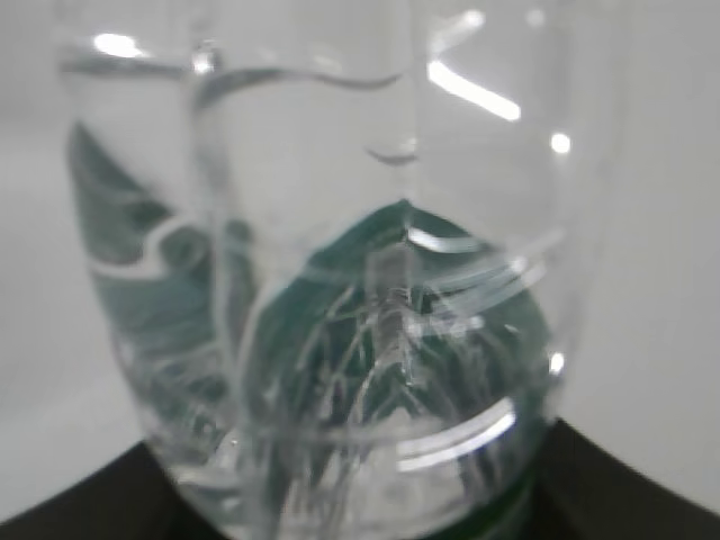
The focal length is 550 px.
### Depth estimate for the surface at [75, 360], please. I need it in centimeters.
24.7 cm

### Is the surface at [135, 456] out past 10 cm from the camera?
Nope

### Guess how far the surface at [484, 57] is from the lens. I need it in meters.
0.342 m

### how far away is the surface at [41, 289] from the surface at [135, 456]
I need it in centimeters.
17.9 cm

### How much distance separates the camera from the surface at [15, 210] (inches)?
8.4 in

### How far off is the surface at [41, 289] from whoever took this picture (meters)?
0.226 m

